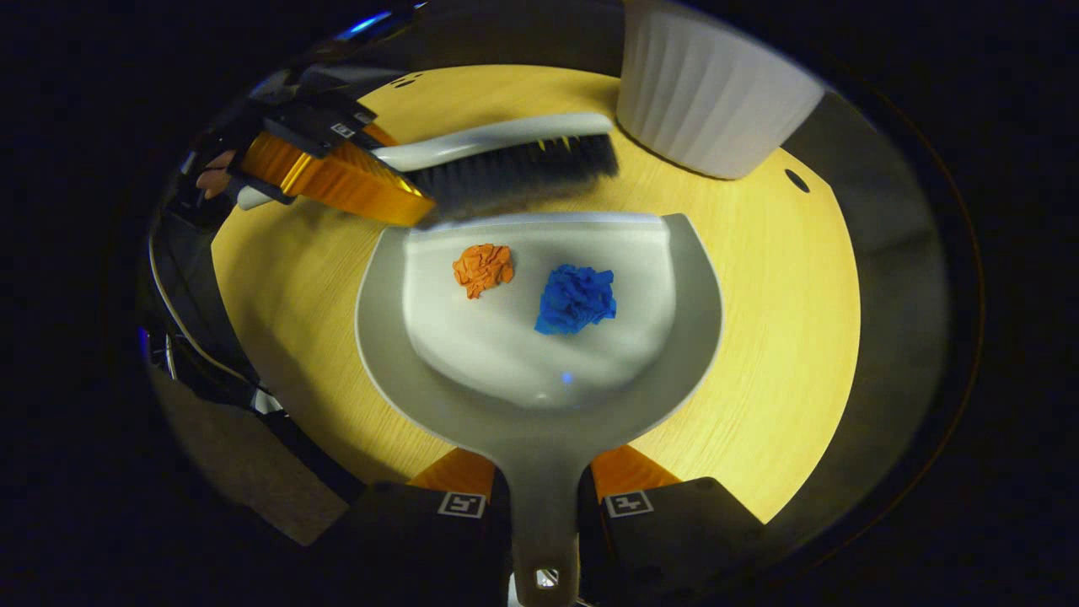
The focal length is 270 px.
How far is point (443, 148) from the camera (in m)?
0.126
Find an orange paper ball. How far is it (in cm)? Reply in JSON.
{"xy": [483, 267], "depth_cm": 17.5}
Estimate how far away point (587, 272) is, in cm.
17.1
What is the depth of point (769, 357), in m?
0.176
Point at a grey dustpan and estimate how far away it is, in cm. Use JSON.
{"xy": [539, 371], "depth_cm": 16.3}
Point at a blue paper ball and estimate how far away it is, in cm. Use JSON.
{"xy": [576, 298], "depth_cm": 16.3}
